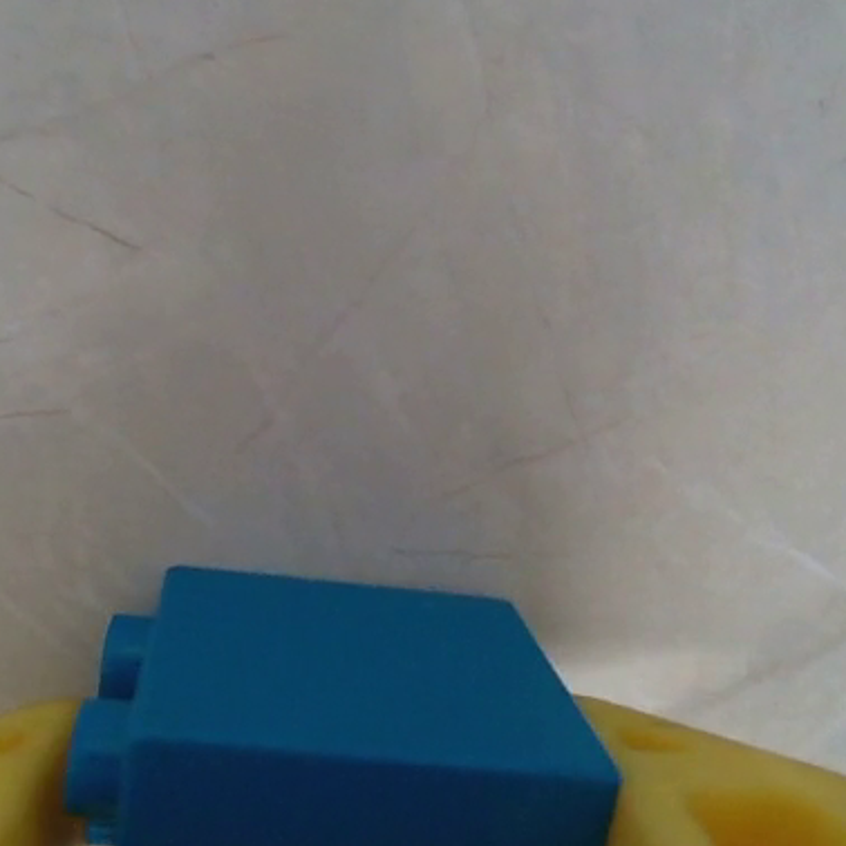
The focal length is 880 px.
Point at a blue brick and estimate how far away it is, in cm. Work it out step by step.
Position in the image: (334, 762)
Endpoints: (70, 757), (607, 757)
Span in pixels = 607 - 70 = 537 px
Real span ≈ 4.4 cm
Depth = focal length · real span / span in pixels = 880 · 4.4 / 537 = 7.2 cm
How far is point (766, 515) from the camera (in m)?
0.100
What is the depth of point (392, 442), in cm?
9.4
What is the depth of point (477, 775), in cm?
6.8
